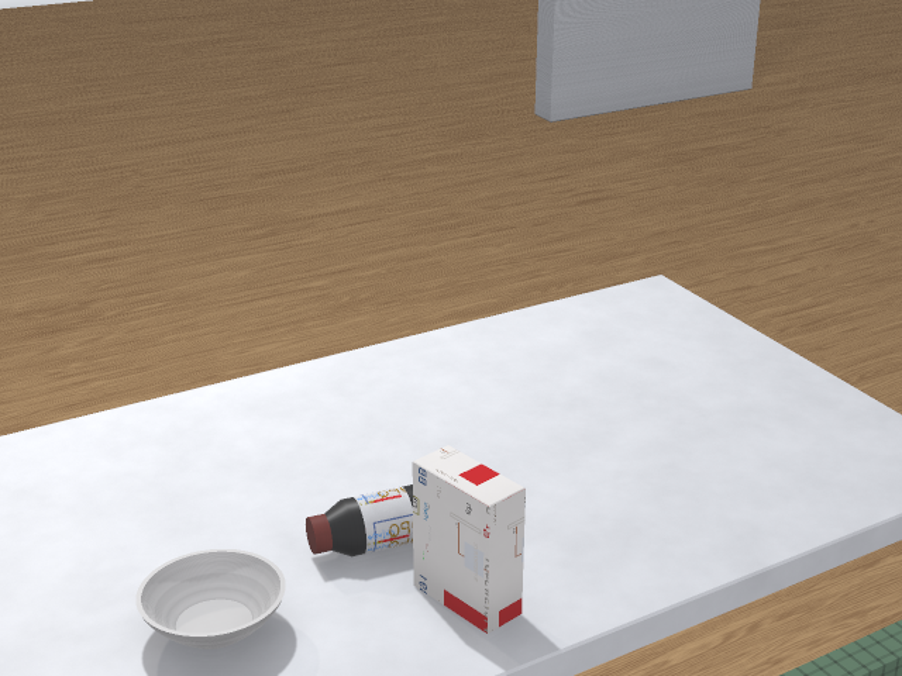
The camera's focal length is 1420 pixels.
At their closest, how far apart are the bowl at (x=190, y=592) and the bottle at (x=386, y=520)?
4.8 cm
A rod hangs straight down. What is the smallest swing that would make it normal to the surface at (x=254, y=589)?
47 degrees
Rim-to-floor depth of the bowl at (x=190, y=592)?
2.8 cm
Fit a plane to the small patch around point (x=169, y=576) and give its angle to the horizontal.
58 degrees
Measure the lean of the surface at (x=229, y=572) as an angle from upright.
39 degrees
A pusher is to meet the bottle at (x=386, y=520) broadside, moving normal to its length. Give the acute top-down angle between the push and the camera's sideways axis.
69 degrees
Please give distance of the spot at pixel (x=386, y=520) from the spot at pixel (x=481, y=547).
12.5 cm
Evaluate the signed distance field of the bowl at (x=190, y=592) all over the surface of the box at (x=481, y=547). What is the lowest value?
10.0 cm
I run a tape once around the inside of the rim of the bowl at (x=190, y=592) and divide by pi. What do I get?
9.9 cm
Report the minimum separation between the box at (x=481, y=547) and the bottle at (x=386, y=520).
2.7 cm
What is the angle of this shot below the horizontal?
26 degrees
